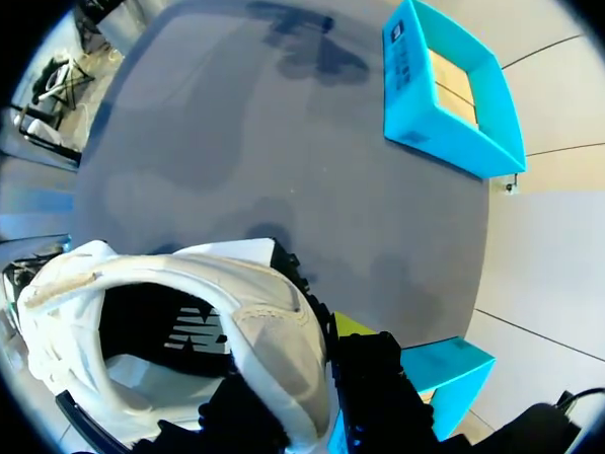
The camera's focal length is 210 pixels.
- Depth-wise, how much farther is the point at [409, 210] than the point at [417, 100]?
- 4.3 inches
- Checking: how far is the point at [465, 168] from the point at [407, 183]?
- 7.0 inches
- What's the distance from my viewpoint to the point at [418, 216]?
- 13.9 inches
- Is the point at [314, 190] nearer the camera than the point at [487, 196] is?
- Yes
- Distance of the point at [407, 183] from the lens?
- 13.7 inches
- For this image, determine the depth of the point at [465, 168].
- 14.2 inches
- distance the point at [418, 216] and the point at [409, 210]
- 0.9 inches
